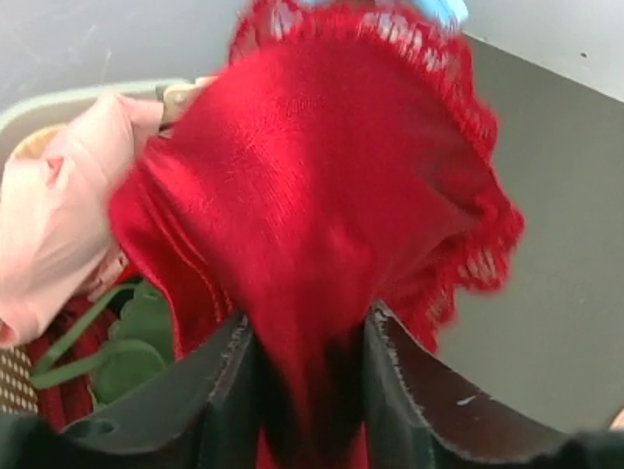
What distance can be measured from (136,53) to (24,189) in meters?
0.223

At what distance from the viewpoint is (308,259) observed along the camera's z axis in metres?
0.121

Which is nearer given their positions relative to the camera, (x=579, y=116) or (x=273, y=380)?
(x=273, y=380)

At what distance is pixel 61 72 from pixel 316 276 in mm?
421

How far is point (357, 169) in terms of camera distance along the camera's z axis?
128mm

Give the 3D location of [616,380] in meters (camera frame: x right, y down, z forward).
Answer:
(0.274, 0.131, 0.545)

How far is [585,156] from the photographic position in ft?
2.148

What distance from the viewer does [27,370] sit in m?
0.428

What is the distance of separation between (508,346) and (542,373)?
0.121 feet

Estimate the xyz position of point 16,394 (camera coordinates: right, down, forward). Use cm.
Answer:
(-20.5, 11.1, 41.6)

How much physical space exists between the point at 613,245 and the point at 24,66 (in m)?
0.555

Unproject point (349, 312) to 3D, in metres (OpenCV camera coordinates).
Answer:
(0.008, 0.016, 0.125)

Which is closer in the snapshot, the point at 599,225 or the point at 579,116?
the point at 599,225

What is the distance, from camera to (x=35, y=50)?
1.426ft

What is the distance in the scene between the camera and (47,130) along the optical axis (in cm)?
41.8

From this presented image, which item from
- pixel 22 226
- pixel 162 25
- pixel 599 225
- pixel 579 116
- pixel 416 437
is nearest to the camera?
pixel 416 437

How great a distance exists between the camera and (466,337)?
55.6 centimetres

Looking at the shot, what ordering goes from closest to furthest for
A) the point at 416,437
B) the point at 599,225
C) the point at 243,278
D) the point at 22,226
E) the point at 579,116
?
the point at 416,437, the point at 243,278, the point at 22,226, the point at 599,225, the point at 579,116

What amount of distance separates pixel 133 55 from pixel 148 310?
275 mm

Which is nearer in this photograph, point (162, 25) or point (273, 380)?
point (273, 380)

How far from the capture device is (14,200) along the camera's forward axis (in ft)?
1.199

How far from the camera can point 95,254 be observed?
0.388 m

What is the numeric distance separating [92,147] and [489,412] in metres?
0.362
